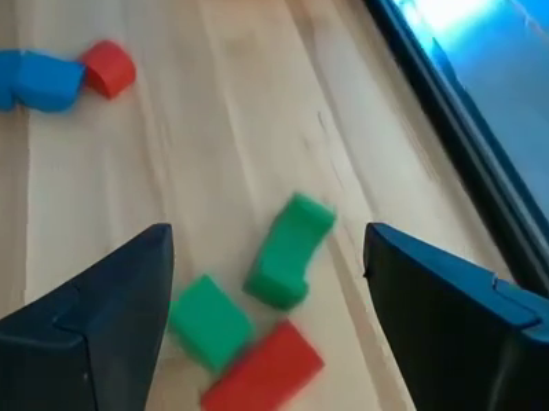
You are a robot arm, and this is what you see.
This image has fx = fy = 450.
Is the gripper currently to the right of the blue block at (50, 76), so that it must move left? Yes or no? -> Yes.
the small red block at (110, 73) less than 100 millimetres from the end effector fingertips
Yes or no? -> No.
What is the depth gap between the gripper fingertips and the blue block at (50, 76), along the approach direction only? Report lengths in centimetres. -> 18.0
